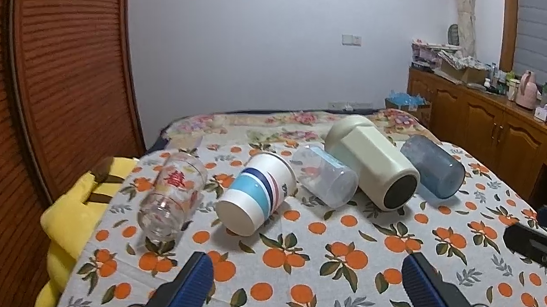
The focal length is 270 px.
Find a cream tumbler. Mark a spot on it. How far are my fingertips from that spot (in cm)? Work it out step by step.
Where the fingertips would meet: pixel (308, 253), depth ≈ 13.1 cm
Cream tumbler: pixel (373, 168), depth ≈ 32.6 cm
Ahead = object depth − fingertip depth = 32.6 − 13.1 = 19.5 cm
Right of the fingertips ≈ 7.9 cm
Down from the fingertips ≈ -5.3 cm
Total distance = √(ahead² + right² + down²) = √(19.5² + 7.9² + (-5.3)²) = 21.7 cm
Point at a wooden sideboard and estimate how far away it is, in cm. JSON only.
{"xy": [500, 137], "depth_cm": 132.5}
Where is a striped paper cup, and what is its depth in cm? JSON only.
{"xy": [257, 194], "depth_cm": 28.1}
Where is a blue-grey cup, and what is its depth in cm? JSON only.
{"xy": [433, 166], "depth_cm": 36.5}
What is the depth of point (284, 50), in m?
2.011
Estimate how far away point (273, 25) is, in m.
1.880
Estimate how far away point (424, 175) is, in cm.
37.8
